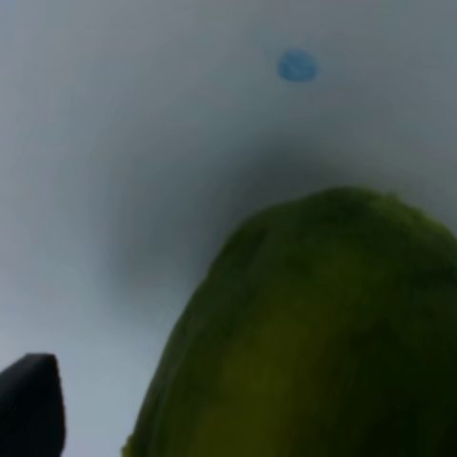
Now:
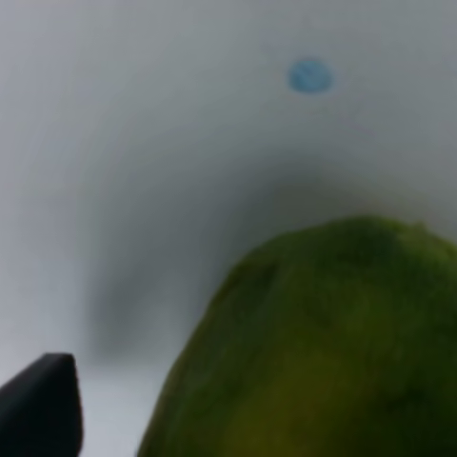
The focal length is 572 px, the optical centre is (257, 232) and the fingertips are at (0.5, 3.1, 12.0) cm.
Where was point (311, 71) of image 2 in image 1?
[298, 63]
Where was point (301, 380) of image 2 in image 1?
[284, 326]
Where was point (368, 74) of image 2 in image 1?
[349, 65]
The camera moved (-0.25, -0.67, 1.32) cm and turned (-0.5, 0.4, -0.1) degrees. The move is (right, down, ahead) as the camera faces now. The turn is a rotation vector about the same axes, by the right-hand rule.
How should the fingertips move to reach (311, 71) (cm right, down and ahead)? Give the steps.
Match in image 1: (298, 63)
Lens distortion: small
With the camera's turn undone = (298, 63) rotated by (0.5, -0.4, 0.1) degrees = (294, 58)
Disparity in x = 294 - 311 = -17 px
Pixels from centre = 294 - 257 = 37 px
Depth = (focal length * move right - pixels from centre * move ahead) / disparity = (572 * (-0.25) - 37 * 1.32) / (-17) = (-143 - 48.84) / (-17) = -191.84 / (-17) = 11.3 cm
Right of the camera = (x - centre x) * depth / focal length = (311 - 257) * 11.3 / 572 = 1.1 cm
Down from the camera = (y - centre y) * depth / focal length = (71 - 232) * 11.3 / 572 = -3.2 cm
From the fingertips = (right, down, depth) - fingertips = (1.1, -3.2, 11.3) - (0.5, 3.1, 12.0) = (0.6, -6.3, -0.7) cm
Between the fingers? no
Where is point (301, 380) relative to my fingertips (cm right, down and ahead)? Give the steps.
Match in image 1: (284, 326)
Lens distortion: small
With the camera's turn undone = (284, 326) rotated by (0.5, -0.4, 0.1) degrees = (280, 321)
Disparity in y = 321 - 380 = -59 px
Pixels from centre = 321 - 232 = 89 px
Depth = (focal length * move down - pixels from centre * move ahead) / disparity = (572 * (-0.67) - 89 * 1.32) / (-59) = (-383.24 - 117.48) / (-59) = -500.72 / (-59) = 8.5 cm
Right of the camera = (x - centre x) * depth / focal length = (301 - 257) * 8.5 / 572 = 0.7 cm
Down from the camera = (y - centre y) * depth / focal length = (380 - 232) * 8.5 / 572 = 2.2 cm
From the fingertips = (right, down, depth) - fingertips = (0.7, 2.2, 8.5) - (0.5, 3.1, 12.0) = (0.2, -0.9, -3.5) cm
Between the fingers? no
